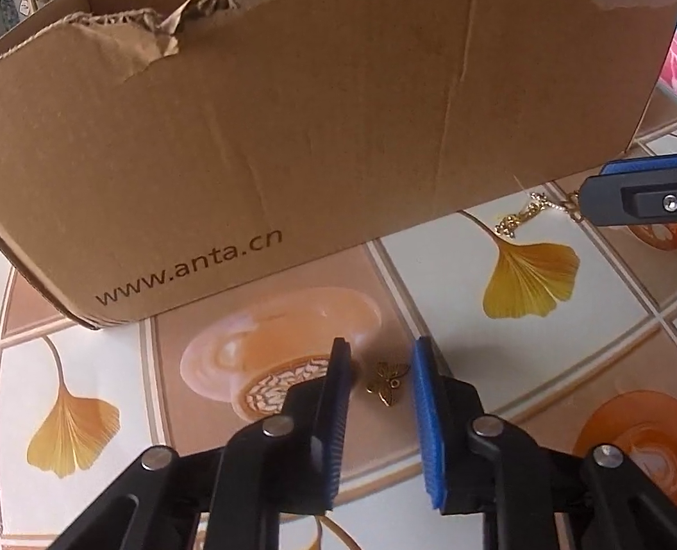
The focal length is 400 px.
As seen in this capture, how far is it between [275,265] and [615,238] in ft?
0.49

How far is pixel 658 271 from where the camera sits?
0.14m

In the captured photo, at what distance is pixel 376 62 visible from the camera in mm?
95

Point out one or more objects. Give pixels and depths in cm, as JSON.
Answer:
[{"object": "tabletop", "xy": [502, 327], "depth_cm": 13.1}, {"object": "torn cardboard box", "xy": [299, 109], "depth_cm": 10.0}, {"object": "small bronze butterfly charm", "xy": [387, 383], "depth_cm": 12.4}]

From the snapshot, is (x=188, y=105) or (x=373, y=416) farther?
(x=373, y=416)

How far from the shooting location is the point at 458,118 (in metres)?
0.12

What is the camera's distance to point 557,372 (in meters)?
0.12

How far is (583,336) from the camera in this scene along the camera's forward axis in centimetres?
12.4

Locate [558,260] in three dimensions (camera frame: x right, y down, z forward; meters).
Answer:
(0.090, -0.005, 0.145)

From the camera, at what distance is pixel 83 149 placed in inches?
3.27

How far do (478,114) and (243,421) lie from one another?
0.13m

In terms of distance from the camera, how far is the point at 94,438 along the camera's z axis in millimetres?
118

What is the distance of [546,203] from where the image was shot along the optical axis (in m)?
0.16

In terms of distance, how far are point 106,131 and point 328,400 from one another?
87 mm

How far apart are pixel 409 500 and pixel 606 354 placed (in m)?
0.09

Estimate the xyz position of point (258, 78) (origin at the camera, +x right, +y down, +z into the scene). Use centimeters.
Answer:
(-2.1, -4.8, 8.8)

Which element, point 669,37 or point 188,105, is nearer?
point 188,105
